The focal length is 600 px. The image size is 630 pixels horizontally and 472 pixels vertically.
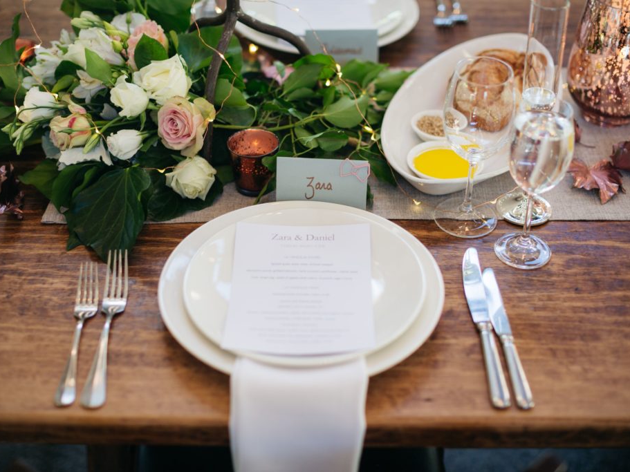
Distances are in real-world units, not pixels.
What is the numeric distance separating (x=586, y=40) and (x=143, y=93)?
0.82m

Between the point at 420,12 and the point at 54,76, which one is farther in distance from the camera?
the point at 420,12

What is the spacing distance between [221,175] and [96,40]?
31 cm

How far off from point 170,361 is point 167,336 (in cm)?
5

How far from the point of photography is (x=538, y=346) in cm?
80

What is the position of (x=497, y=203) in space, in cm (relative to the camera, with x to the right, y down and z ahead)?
(32, -6, 106)

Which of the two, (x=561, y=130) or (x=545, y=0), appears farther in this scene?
(x=545, y=0)

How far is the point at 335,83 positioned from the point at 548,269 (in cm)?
56

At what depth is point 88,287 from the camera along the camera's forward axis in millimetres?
894

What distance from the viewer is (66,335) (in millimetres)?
825

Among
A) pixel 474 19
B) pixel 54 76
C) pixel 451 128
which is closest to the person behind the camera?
pixel 451 128

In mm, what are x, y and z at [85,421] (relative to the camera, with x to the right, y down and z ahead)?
(-274, 222, 719)

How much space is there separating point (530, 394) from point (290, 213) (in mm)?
437

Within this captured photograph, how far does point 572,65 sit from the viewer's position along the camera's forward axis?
1.19m

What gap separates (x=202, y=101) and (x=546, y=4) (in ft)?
2.23

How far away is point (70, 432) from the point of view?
0.73 meters

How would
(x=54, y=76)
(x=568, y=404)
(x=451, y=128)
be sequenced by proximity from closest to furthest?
(x=568, y=404), (x=451, y=128), (x=54, y=76)

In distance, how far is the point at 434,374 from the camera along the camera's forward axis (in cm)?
76

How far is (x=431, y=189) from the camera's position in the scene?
1.04 m

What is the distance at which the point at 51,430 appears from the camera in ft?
2.37

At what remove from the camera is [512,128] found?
842 mm

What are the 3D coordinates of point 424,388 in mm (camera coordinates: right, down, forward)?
(135, 189, 747)

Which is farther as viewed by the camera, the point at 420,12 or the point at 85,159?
the point at 420,12
